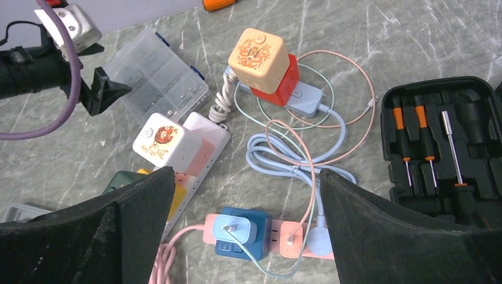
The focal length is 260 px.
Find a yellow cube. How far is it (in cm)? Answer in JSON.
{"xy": [258, 59], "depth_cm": 30.6}
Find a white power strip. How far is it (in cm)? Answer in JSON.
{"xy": [198, 123], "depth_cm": 43.9}
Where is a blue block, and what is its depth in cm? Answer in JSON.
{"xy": [227, 248], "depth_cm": 31.5}
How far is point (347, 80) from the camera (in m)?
0.428
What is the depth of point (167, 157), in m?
0.303
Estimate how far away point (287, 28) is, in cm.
48.0
